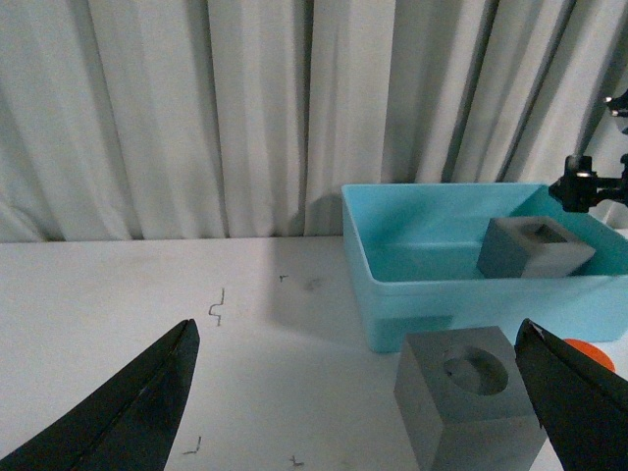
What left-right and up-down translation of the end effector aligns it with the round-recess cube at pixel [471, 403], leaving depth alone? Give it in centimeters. right 10.4; down 17.1
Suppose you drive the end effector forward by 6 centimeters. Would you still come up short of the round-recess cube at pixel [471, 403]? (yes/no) Yes
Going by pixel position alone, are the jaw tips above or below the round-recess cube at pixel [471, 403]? Above
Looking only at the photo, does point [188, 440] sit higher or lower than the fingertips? Lower
